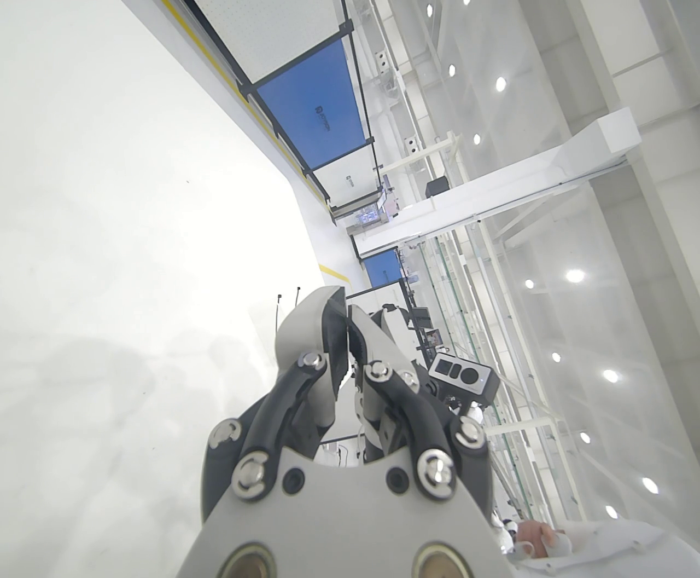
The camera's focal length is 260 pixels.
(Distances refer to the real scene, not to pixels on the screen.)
<question>What is the direct line distance between pixel [260, 163] and pixel [460, 28]?</question>
<answer>4.74 m.</answer>
<question>how far pixel [365, 241] from pixel [620, 291]</question>
<answer>3.07 m.</answer>
<question>Kindly provide the distance between pixel [412, 417] and pixel [403, 38].</question>
<answer>6.05 m.</answer>
<question>From where this photo was taken, how far away is pixel [460, 28]?</question>
<answer>3.23 m.</answer>
<question>Does pixel [365, 241] fall at a range of less than 2 m from the camera? Reply YES or NO.</question>
<answer>NO.</answer>
<question>From this vantage point, how far off is pixel [260, 163]?</question>
<answer>0.53 m.</answer>
<question>is pixel [620, 291] more distant from the lens than pixel [412, 417]
Reply YES or NO.</question>
<answer>YES.</answer>
<question>What depth does the camera see pixel [544, 482] at?</question>
<answer>4.45 m.</answer>
